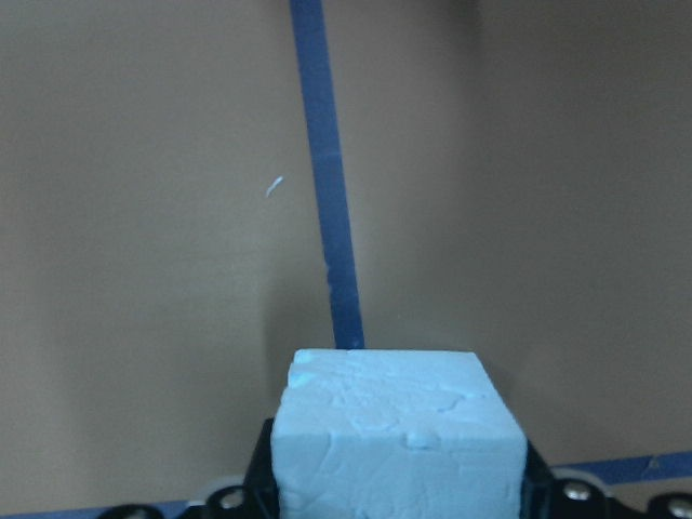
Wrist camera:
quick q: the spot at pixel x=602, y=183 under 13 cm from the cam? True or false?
false
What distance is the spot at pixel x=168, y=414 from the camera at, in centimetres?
18.5
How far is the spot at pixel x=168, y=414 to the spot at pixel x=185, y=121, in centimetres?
10.6
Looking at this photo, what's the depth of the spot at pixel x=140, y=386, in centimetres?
18.3
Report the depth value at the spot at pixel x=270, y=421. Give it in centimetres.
16.0
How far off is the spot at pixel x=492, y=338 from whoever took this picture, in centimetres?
17.7
